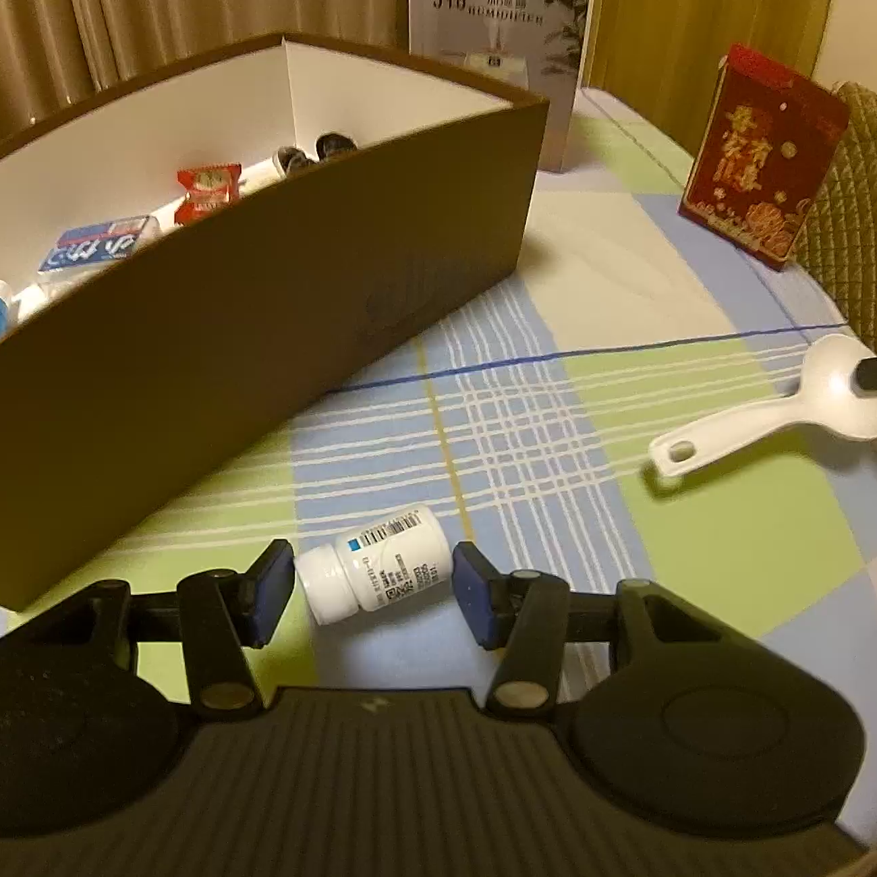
<question>Measured from the camera, is the white bottle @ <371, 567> farther or closer than the red packet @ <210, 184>?</question>
<answer>Closer.</answer>
<question>if the fingers only open to 0.5 inches, is the white bottle too wide for them?</question>
<answer>Yes.</answer>
<question>To get to the box @ <0, 473>, which way along the depth axis does the red packet move, closer to the camera or farther from it?</question>
<answer>Closer.</answer>
